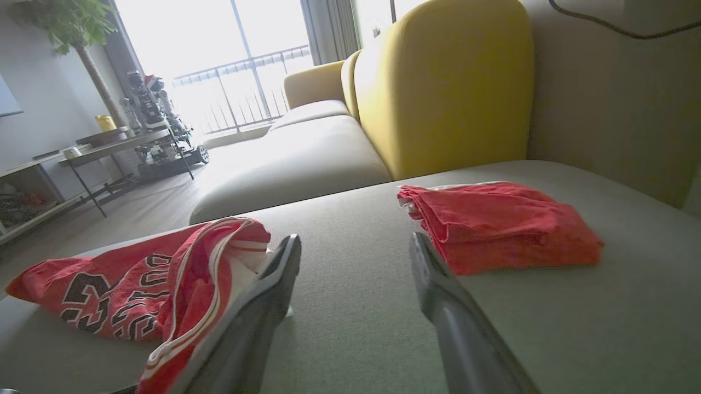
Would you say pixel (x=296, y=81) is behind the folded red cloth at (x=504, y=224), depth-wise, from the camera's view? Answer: Yes
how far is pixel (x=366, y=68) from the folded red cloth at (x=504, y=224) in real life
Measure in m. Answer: Approx. 0.881 metres
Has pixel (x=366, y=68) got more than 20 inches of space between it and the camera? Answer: Yes
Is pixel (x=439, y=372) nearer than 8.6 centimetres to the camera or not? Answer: No
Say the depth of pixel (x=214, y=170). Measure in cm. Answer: Approx. 259.4 centimetres
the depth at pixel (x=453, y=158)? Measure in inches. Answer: Approx. 24.8 inches
